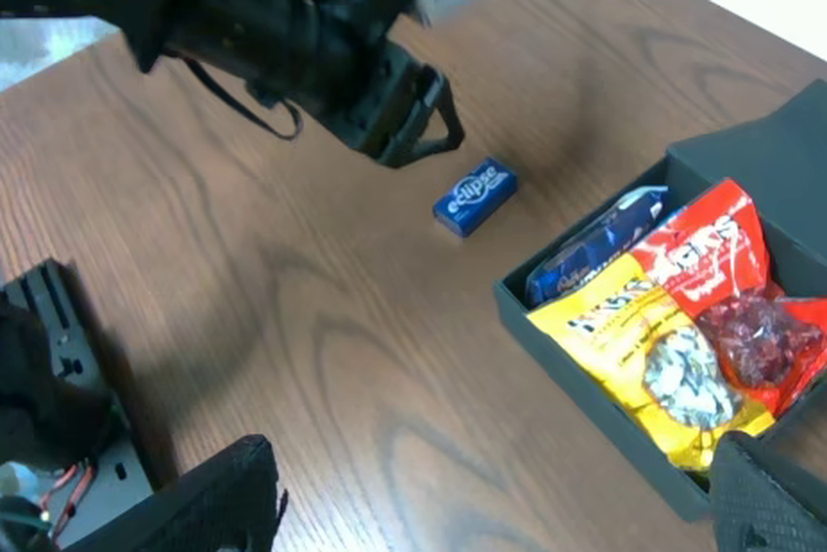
Prompt: Guess how far the red snack packet seen at x=779, y=334 is from the lens.
Response: around 15.5 inches

Prompt: Is the red snack packet seen at x=779, y=334 located at the right of the gripper, in this picture? (yes/no)
Response: yes

